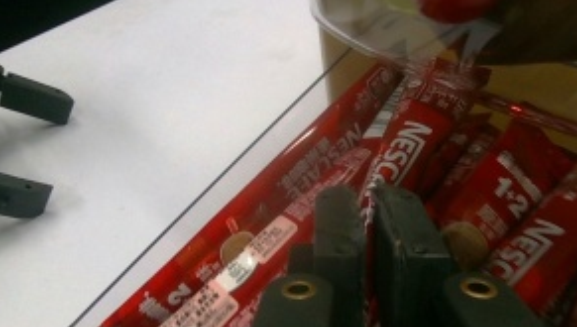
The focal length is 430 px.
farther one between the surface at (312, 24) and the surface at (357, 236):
The surface at (312, 24).
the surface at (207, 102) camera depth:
30.6 centimeters.
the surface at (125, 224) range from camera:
23.6 centimeters.
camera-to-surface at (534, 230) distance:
11.3 centimeters.
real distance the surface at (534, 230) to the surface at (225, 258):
9.2 centimeters.
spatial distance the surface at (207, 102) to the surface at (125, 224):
10.7 centimeters.
